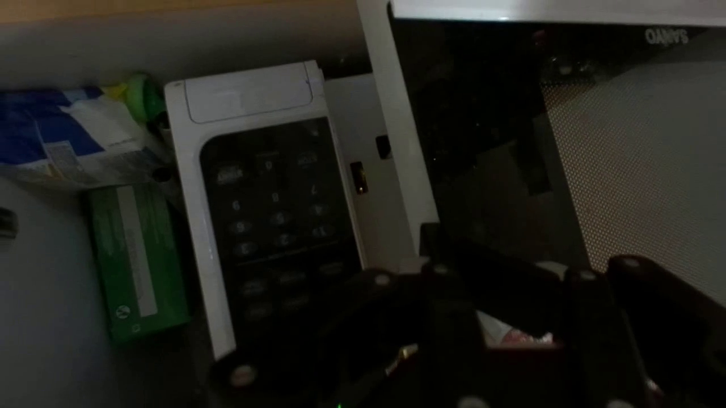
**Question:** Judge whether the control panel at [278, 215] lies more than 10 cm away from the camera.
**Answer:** Yes

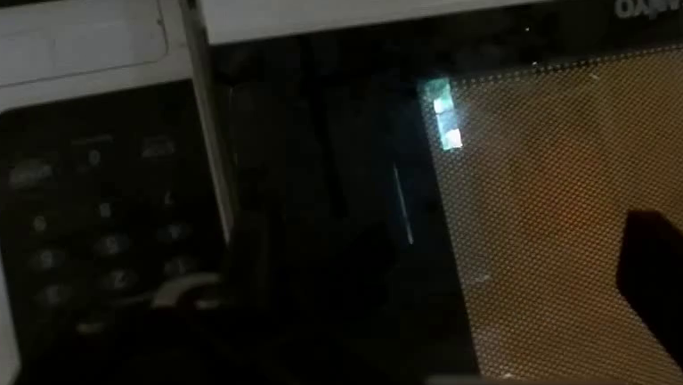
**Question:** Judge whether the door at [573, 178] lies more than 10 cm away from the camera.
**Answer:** Yes

